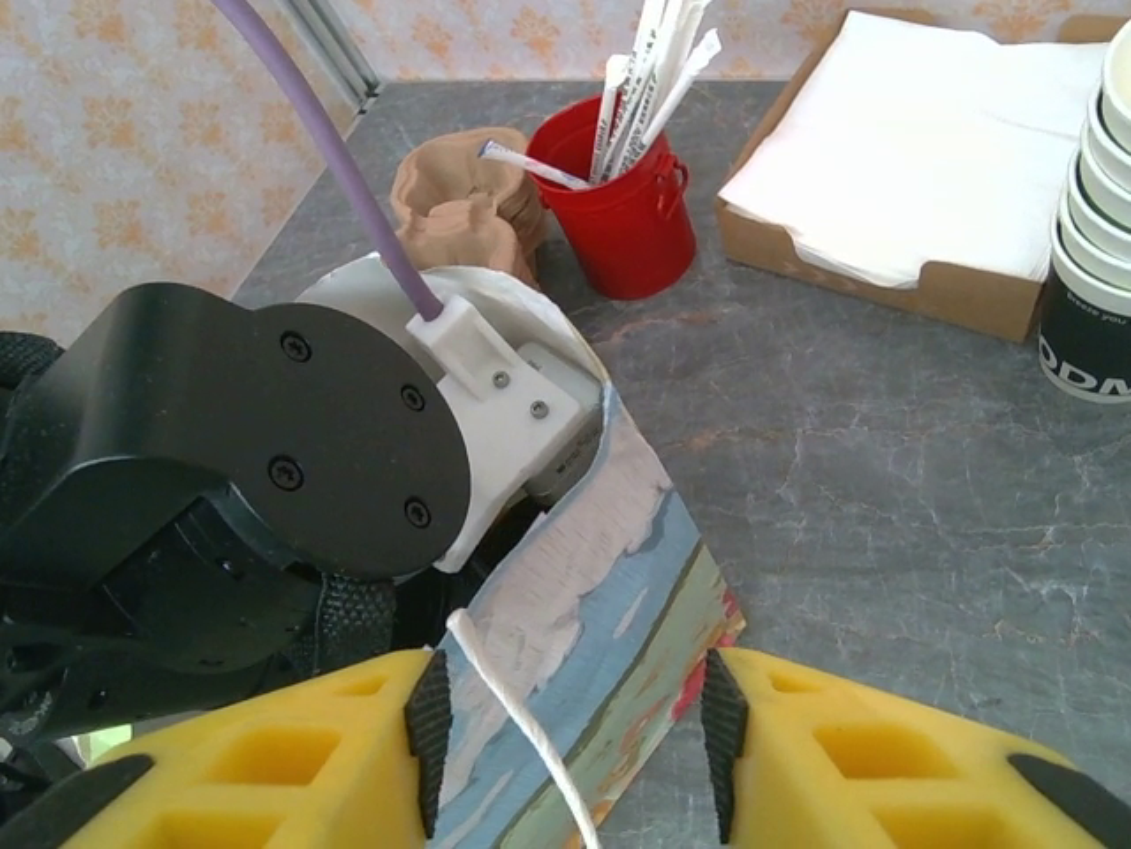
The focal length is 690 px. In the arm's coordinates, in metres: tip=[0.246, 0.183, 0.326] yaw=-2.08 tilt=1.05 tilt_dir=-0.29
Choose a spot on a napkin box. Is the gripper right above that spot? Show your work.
Napkin box: pixel (999, 305)
Going straight down, the gripper lands at: (799, 795)
Gap right in the picture ≈ 0.155 m
Gap up in the picture ≈ 0.243 m
Picture right, in the arm's axes = (cos(yaw), sin(yaw)) = (cos(-2.08), sin(-2.08)) = (-0.487, -0.873)
Picture up, in the arm's axes = (-sin(yaw), cos(yaw)) = (0.873, -0.487)
Move = gap right × picture right + gap up × picture up = 0.155 × (-0.487, -0.873) + 0.243 × (0.873, -0.487) = (0.137, -0.254) m
Target = tip + move = (0.246, 0.183) + (0.137, -0.254) = (0.383, -0.071) m
Length of the move = √(0.137² + (-0.254)²) = 0.289 m
Lined up (within 0.02 m)? 0.289 ≥ 0.02, so no
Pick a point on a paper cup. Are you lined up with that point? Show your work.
Paper cup: pixel (1085, 326)
Going straight down, the gripper lands at: (799, 795)
Gap right in the picture ≈ 0.173 m
Gap up in the picture ≈ 0.192 m
Picture right, in the arm's axes = (cos(yaw), sin(yaw)) = (cos(-2.08), sin(-2.08)) = (-0.487, -0.873)
Picture up, in the arm's axes = (-sin(yaw), cos(yaw)) = (0.873, -0.487)
Move = gap right × picture right + gap up × picture up = 0.173 × (-0.487, -0.873) + 0.192 × (0.873, -0.487) = (0.083, -0.245) m
Target = tip + move = (0.246, 0.183) + (0.083, -0.245) = (0.329, -0.062) m
Length of the move = √(0.083² + (-0.245)²) = 0.259 m
Lined up (within 0.02 m)? 0.259 ≥ 0.02, so no
